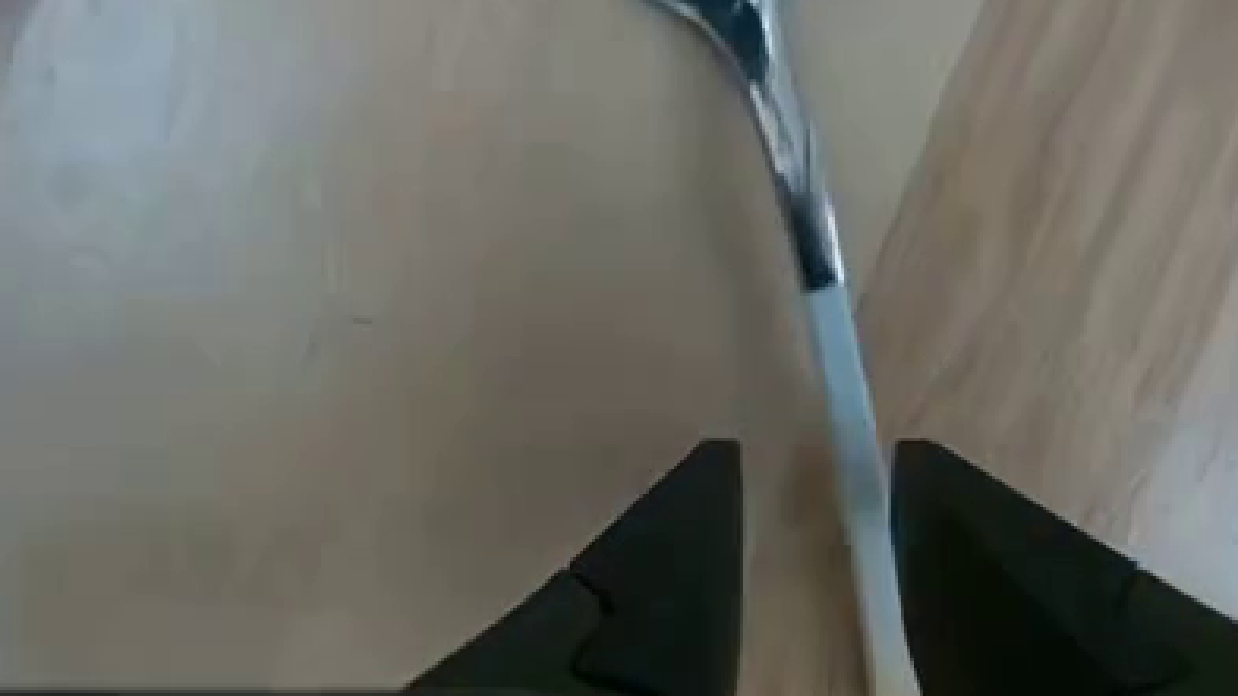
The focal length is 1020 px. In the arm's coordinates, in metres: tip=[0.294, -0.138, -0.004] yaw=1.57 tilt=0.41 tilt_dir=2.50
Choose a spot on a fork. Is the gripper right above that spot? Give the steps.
Fork: at (757, 86)
Where the gripper would land: (796, 476)
Offset right in the picture ≈ -0.006 m
Offset up in the picture ≈ 0.044 m
Picture right, in the arm's axes = (cos(yaw), sin(yaw)) = (cos(1.57), sin(1.57)) = (0.001, 1.000)
Picture up, in the arm's axes = (-sin(yaw), cos(yaw)) = (-1.000, 0.001)
Move = offset right × picture right + offset up × picture up = -0.006 × (0.001, 1.000) + 0.044 × (-1.000, 0.001) = (-0.044, -0.006) m
Goal = tip + move = (0.294, -0.138) + (-0.044, -0.006) = (0.250, -0.144) m
Distance to move = √((-0.044)² + (-0.006)²) = 0.044 m
Lined up (within 0.02 m)? 0.044 ≥ 0.02, so no
